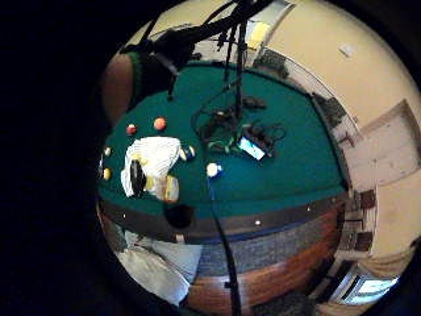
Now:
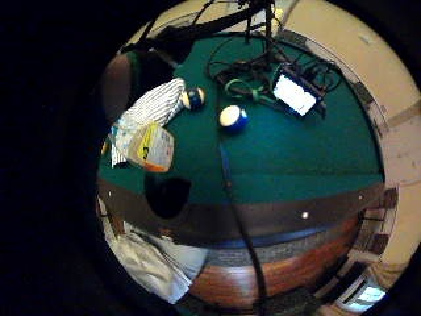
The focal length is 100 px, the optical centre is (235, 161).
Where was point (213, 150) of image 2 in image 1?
[204, 188]
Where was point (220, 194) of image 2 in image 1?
[211, 213]
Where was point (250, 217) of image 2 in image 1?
[230, 225]
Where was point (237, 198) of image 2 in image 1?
[221, 214]
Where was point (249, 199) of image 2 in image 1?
[228, 214]
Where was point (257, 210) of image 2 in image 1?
[233, 220]
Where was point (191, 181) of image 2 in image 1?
[192, 207]
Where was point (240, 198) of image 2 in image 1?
[222, 214]
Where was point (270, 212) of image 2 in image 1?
[241, 221]
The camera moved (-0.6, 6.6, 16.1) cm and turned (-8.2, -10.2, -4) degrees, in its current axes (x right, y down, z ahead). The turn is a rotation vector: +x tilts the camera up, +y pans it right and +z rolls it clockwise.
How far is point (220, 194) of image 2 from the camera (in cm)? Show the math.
In image 1: (211, 213)
Lens distortion: too large to triangulate
Estimated depth ≈ 21.1 cm
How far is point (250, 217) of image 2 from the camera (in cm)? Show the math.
In image 1: (230, 225)
Lens distortion: too large to triangulate
Estimated depth ≈ 20.0 cm
